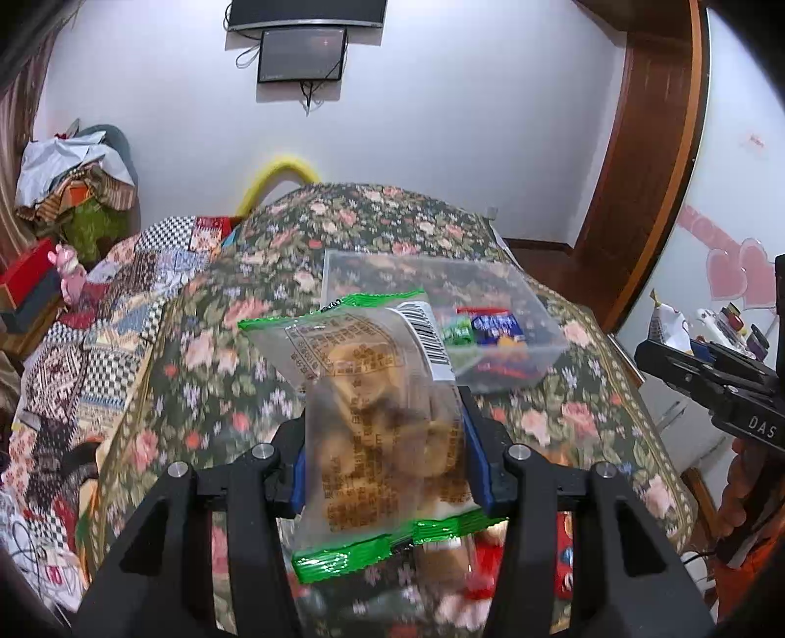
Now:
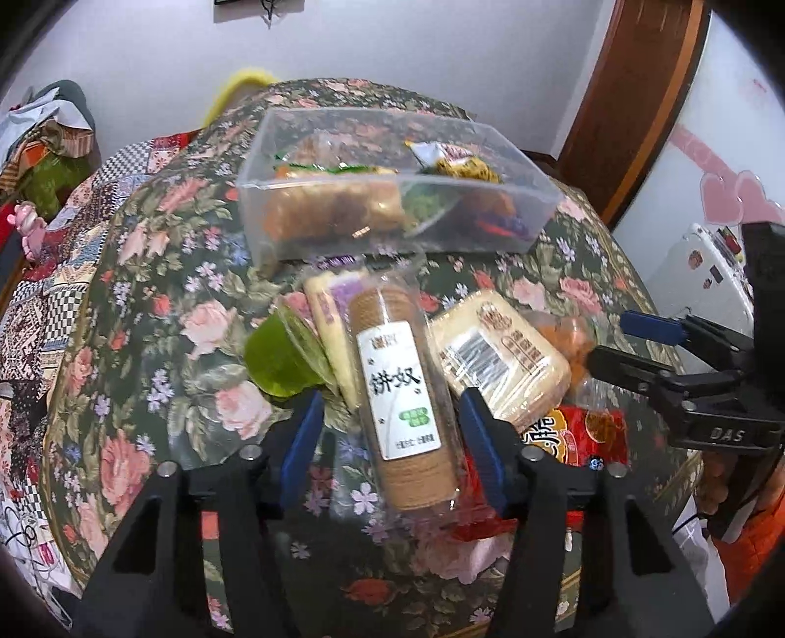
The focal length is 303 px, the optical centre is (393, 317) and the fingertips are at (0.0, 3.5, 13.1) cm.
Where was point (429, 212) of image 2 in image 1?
[459, 363]
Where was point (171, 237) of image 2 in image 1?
[241, 358]
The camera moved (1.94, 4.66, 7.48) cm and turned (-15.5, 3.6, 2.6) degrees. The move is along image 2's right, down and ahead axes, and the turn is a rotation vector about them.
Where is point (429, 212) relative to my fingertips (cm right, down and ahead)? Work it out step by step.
Match in image 1: (459, 363)
Lens distortion: too large to triangulate
Depth ~ 20.8 cm
Right of the camera ~ 2.6 cm
Down from the camera ~ -7.5 cm
From the fingertips = (right, down, depth) - fingertips = (2.6, -7.5, 20.8) - (0.0, 3.5, 13.1) = (2.6, -11.0, 7.7) cm
If I closed now, would that point be between the fingertips? no
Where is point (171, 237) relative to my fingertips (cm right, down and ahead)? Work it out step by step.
Match in image 1: (241, 358)
Lens distortion: too large to triangulate
Depth ~ 21.5 cm
Right of the camera ~ -20.3 cm
Down from the camera ~ -7.3 cm
From the fingertips = (right, down, depth) - fingertips = (-20.3, -7.3, 21.5) - (0.0, 3.5, 13.1) = (-20.3, -10.8, 8.4) cm
If I closed now, would that point be between the fingertips? no
